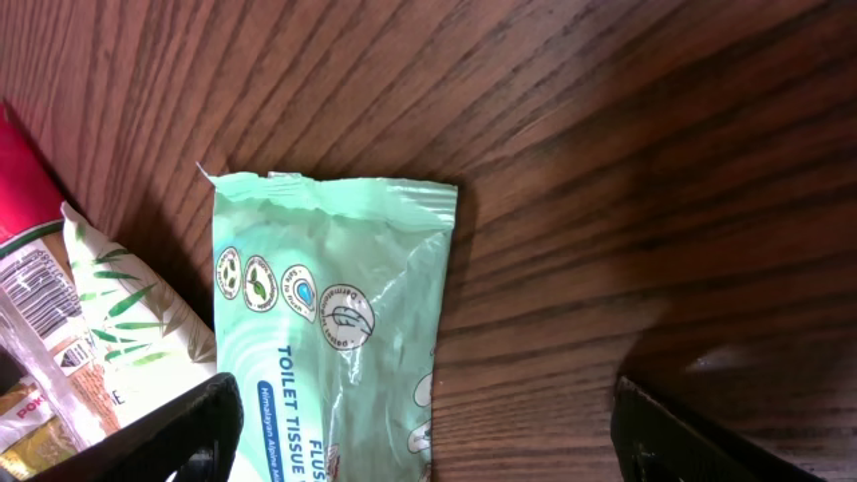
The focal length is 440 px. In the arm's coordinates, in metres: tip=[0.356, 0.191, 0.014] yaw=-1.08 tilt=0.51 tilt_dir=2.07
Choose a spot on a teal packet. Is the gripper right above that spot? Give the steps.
Teal packet: pixel (331, 247)
Spot straight below the gripper: (468, 340)
Offset right in the picture: about -0.027 m
Offset up in the picture: about 0.028 m
Picture right, in the arm's axes = (cos(yaw), sin(yaw)) = (cos(-1.08), sin(-1.08)) = (0.471, -0.882)
Picture up, in the arm's axes = (-sin(yaw), cos(yaw)) = (0.882, 0.471)
Move = offset right * picture right + offset up * picture up = -0.027 * (0.471, -0.882) + 0.028 * (0.882, 0.471) = (0.012, 0.037) m
Goal = tip + move = (0.356, 0.191) + (0.012, 0.037) = (0.368, 0.228) m
Distance to move = sqrt(0.012^2 + 0.037^2) = 0.039 m
Lined up (within 0.02 m)? 0.039 >= 0.02, so no
